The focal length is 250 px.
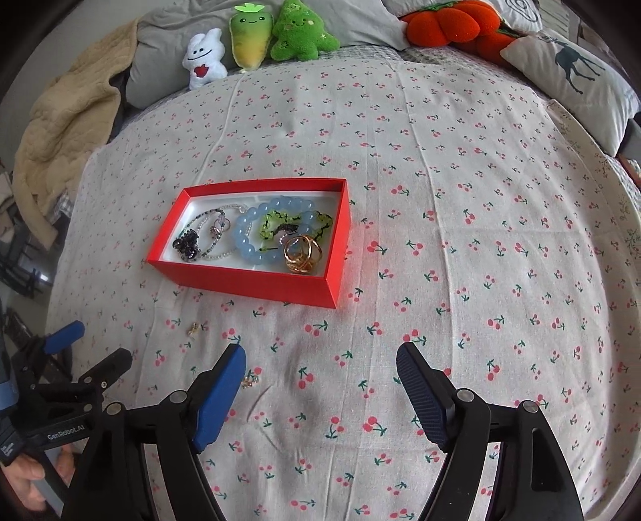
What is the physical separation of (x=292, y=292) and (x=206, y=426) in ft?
0.415

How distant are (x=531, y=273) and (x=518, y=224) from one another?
5.9cm

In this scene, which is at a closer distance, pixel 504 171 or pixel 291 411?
pixel 291 411

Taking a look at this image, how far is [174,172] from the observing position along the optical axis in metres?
0.306

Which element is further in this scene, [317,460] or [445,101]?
[445,101]

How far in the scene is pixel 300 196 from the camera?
202 millimetres

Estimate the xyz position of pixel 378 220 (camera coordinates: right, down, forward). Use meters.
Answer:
(0.054, -0.058, 0.226)

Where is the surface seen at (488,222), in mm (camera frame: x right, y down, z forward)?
(170, -61, 207)

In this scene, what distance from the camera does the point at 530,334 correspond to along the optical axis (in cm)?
15.8

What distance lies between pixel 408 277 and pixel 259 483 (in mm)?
210

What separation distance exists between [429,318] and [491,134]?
0.997ft

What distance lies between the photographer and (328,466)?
5.66 inches

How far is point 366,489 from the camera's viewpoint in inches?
5.14

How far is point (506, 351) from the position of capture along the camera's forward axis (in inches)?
6.24

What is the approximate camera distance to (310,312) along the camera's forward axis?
0.201 metres

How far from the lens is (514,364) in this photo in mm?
153

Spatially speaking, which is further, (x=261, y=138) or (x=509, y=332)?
(x=261, y=138)
